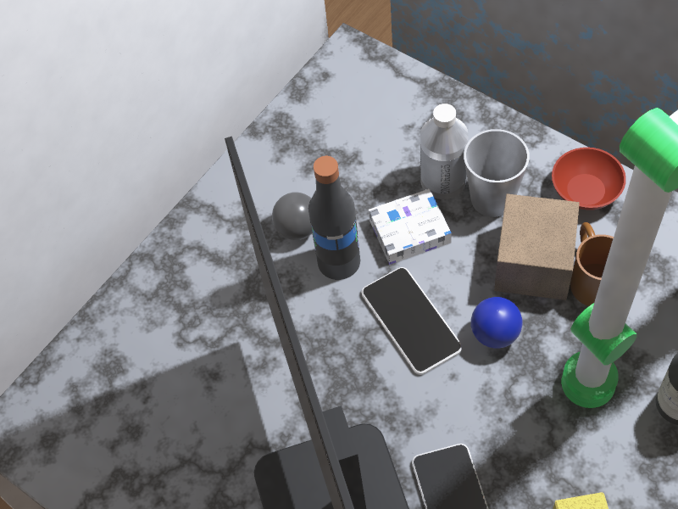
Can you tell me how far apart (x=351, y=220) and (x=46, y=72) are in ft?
1.362

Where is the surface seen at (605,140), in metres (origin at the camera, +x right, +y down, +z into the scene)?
(0.436, -0.186, 1.826)

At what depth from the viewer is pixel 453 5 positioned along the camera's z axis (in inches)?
71.11

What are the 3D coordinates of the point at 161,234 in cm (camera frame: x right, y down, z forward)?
(-25.4, -2.8, 159.6)

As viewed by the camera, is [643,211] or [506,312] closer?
[643,211]

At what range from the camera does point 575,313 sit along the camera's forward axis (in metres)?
1.487

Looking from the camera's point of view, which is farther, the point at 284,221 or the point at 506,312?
the point at 284,221

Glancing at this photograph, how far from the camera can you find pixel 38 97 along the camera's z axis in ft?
4.324

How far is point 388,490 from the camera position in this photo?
1372mm

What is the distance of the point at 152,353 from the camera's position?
1.501m

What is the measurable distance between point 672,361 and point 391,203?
0.445 meters

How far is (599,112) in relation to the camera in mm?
1781

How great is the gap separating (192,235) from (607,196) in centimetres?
58.8

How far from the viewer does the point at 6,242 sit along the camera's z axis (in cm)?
140.5

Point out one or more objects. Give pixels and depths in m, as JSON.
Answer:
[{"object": "phone", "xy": [411, 321], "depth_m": 1.489}, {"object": "ball", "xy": [292, 216], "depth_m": 1.523}]

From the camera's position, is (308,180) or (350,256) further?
(308,180)

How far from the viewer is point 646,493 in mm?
1358

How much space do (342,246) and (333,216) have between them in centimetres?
6.8
